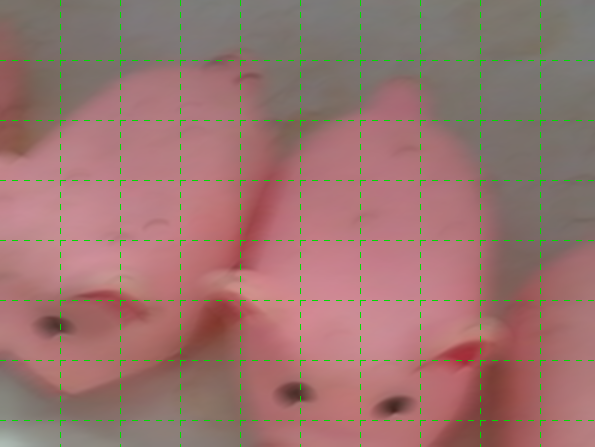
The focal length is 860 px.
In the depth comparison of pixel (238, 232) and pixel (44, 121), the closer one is pixel (238, 232).
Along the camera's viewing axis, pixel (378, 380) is 93mm out.
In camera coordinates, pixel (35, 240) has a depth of 102mm.
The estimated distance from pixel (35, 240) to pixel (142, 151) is 17mm.
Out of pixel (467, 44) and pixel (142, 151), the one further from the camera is pixel (467, 44).
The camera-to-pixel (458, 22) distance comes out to 143mm.
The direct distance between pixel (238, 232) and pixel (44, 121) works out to 51mm.
